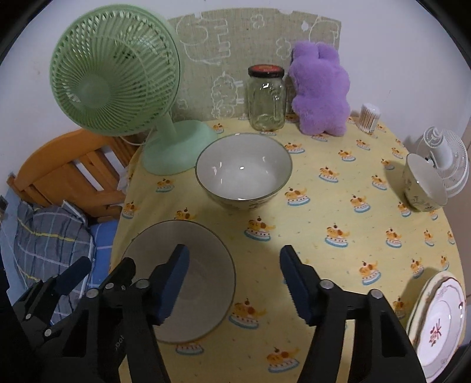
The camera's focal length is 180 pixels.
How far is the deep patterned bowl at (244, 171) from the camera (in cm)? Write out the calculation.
True size ≈ 12.2 cm
Edges: (208, 193), (280, 143)
Size in the image = √((280 − 208)² + (193 − 143)²) = 88 px
Distance = focal length × true size / size in the image = 180 × 12.2 / 88 = 25.0 cm
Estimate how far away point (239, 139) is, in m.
0.265
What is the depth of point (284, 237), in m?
0.238
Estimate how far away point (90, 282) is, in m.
0.495
